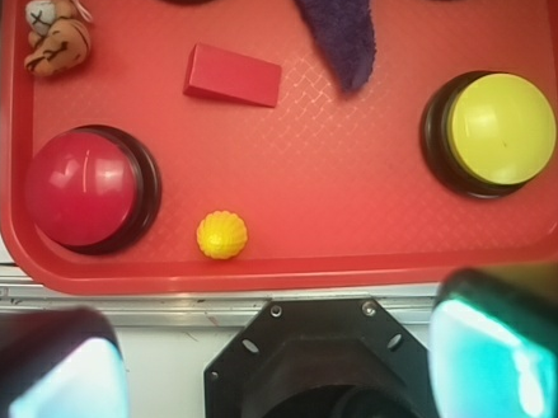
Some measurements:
If you nudge a selection box from the red button near x=87, y=188 to the corn toy near x=223, y=234 on this image using arrow keys, do you press left or right?
Answer: right
To widen the gap between the small tiger toy near x=59, y=29 and the wedge by nudging only the wedge, which side of the wedge do you touch, right or left, in the camera's view?
Answer: left
If this photo were rotated 180 degrees, which would then sit nearer the bottom edge, the corn toy near x=223, y=234 or the yellow button near x=497, y=131?
Answer: the yellow button
Suppose the yellow button near x=497, y=131 slid a tiny bit right within the picture. Would its on-screen distance from the wedge grow?
Answer: yes
